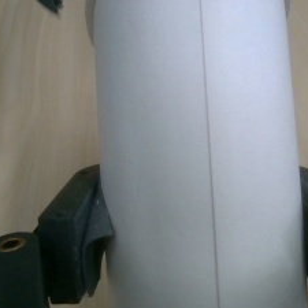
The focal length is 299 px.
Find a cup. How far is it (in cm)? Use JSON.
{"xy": [200, 170], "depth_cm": 6.7}
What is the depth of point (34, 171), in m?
0.151
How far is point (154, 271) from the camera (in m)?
0.068
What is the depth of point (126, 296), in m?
0.073
